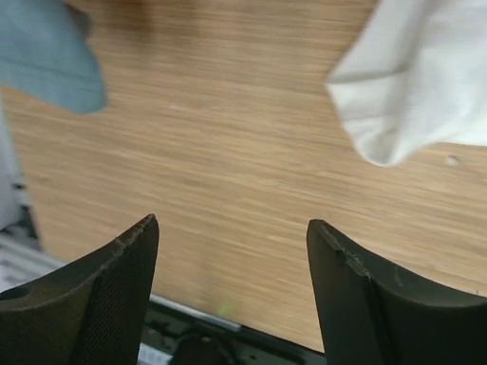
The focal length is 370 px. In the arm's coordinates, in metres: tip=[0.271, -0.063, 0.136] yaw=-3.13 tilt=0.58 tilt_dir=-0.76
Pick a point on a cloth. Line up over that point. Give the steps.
Cloth: pixel (446, 63)
Going straight down, the gripper lands at: (316, 127)
Error right in the image ≈ 0.068 m
Error up in the image ≈ 0.048 m
Image right, in the arm's axes = (cos(yaw), sin(yaw)) = (cos(-3.13), sin(-3.13)) = (-1.000, -0.012)
Image up, in the arm's axes = (-sin(yaw), cos(yaw)) = (0.012, -1.000)
Move = error right * image right + error up * image up = 0.068 * (-1.000, -0.012) + 0.048 * (0.012, -1.000) = (-0.067, -0.049) m
New position = tip + move = (0.271, -0.063) + (-0.067, -0.049) = (0.204, -0.112) m
Length of the move = sqrt((-0.067)^2 + (-0.049)^2) = 0.083 m
Already lined up (within 0.02 m)? 0.083 >= 0.02, so no
